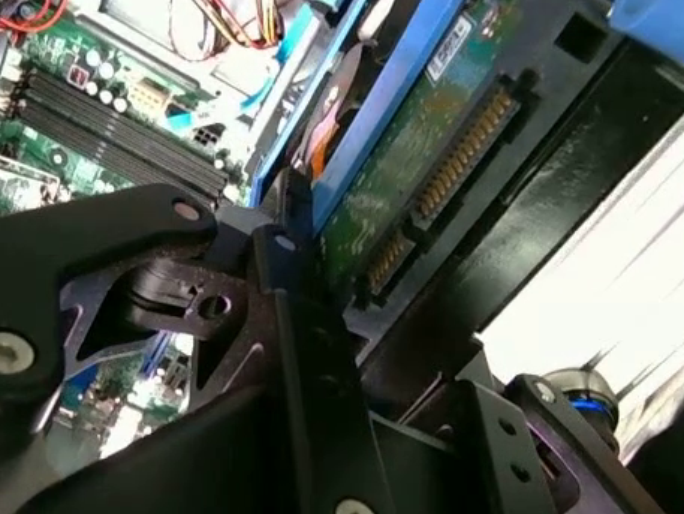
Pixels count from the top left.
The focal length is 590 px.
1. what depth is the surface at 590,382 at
0.449m
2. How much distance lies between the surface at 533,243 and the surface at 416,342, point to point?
0.028m
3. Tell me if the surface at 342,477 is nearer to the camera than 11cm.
yes
